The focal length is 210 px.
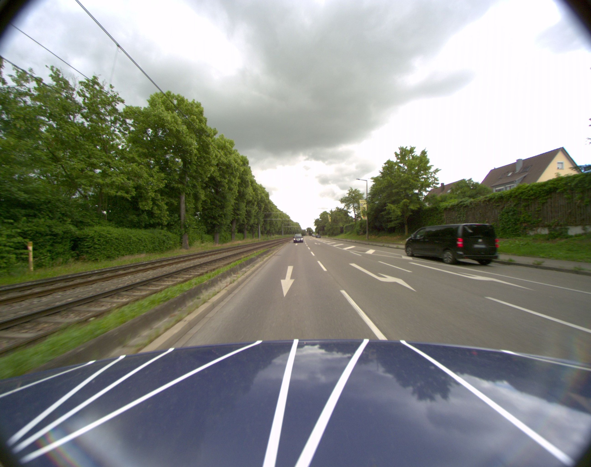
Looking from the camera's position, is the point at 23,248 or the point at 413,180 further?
the point at 413,180

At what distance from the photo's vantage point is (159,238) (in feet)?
56.8

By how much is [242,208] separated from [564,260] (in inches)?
1415

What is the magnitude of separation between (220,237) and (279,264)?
2264cm

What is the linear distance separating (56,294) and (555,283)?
1599 centimetres

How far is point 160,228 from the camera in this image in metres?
19.2

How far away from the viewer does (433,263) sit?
10925 mm

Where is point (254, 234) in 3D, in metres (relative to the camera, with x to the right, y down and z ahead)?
(-10.83, -0.26, 53.00)

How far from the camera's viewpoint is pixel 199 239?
24.4m

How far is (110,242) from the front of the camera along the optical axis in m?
13.3

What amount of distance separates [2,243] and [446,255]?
1956 cm

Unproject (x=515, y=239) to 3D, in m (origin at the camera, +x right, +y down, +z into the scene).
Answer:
(8.14, 0.13, 7.73)

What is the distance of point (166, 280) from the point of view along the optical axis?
869 cm

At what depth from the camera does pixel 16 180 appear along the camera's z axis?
9759 millimetres

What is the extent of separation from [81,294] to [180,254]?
38.7 feet

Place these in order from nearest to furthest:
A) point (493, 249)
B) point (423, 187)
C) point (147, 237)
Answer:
1. point (493, 249)
2. point (147, 237)
3. point (423, 187)

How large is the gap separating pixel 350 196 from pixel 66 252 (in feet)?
161

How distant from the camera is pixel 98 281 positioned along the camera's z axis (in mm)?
9015

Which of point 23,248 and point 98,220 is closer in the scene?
point 23,248

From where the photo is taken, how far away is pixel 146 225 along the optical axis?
17821mm

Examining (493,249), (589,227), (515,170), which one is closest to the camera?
(493,249)

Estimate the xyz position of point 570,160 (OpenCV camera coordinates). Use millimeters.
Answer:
(42541, -11679, 32213)

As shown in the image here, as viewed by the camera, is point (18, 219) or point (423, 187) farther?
point (423, 187)
